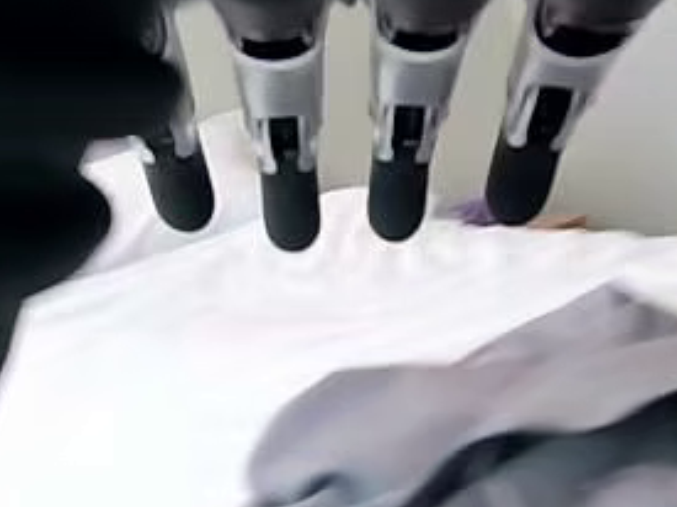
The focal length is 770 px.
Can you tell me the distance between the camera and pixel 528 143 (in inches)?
6.30

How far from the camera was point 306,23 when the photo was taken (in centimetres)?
12.4

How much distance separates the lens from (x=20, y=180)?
60mm

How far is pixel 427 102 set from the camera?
0.16 metres

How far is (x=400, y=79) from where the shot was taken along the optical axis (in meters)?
0.15

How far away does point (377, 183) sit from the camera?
0.17 meters

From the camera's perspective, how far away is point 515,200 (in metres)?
0.17

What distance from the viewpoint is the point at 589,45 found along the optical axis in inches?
5.14

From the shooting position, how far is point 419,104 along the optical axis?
0.521 feet
